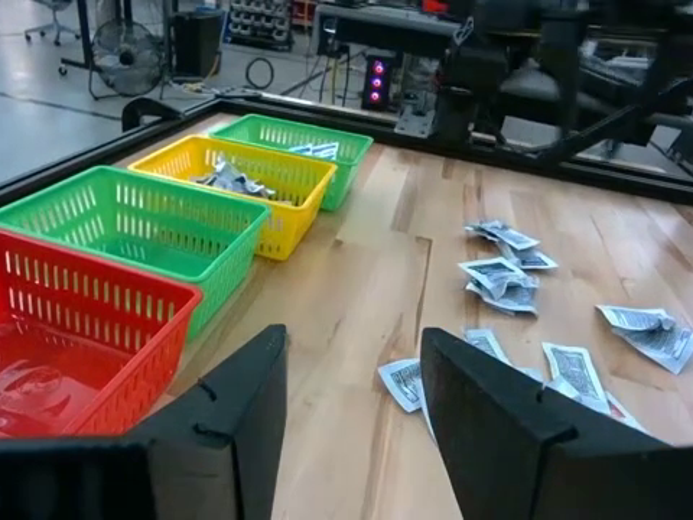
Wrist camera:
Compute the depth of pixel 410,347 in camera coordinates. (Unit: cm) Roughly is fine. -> ~32 centimeters
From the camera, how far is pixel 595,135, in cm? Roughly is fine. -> ~71 centimeters
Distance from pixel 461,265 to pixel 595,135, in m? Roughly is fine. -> ~0.45 meters
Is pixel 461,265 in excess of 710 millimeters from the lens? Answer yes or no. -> no
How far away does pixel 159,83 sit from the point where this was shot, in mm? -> ~3569 millimeters
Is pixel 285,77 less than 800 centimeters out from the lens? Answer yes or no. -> yes
